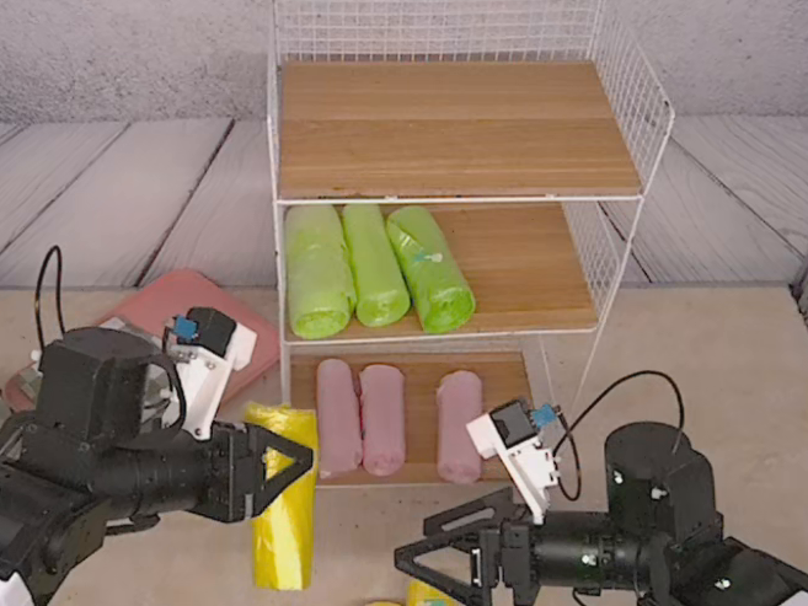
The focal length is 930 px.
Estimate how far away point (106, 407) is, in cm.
56.7
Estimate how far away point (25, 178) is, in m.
1.145
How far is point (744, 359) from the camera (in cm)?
118.5
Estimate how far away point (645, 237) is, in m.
1.220
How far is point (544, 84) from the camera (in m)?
0.855
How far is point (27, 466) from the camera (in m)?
0.569
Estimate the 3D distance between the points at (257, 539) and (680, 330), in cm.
74.6
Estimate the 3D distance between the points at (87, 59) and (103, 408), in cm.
59.8
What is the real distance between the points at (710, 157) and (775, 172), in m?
0.092
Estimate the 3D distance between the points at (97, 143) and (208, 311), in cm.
53.7
